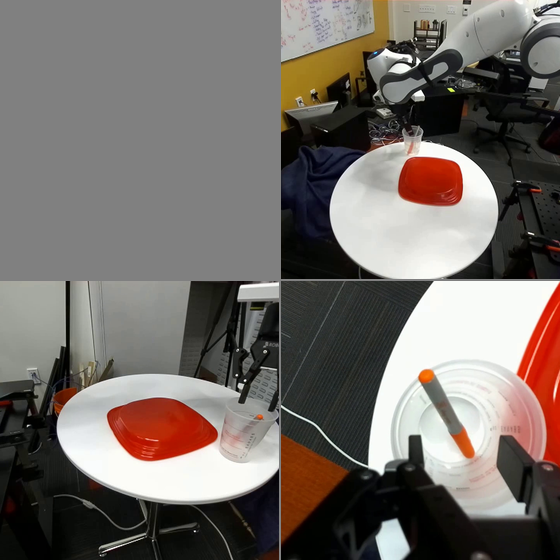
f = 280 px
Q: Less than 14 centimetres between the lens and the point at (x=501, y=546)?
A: Yep.
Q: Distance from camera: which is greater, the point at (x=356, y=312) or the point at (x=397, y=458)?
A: Given the point at (x=356, y=312) and the point at (x=397, y=458), the farther one from the lens is the point at (x=356, y=312).
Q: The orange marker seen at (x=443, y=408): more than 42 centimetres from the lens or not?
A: Nope.
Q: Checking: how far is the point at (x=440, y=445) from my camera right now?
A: The point at (x=440, y=445) lies at roughly 27.2 centimetres from the camera.
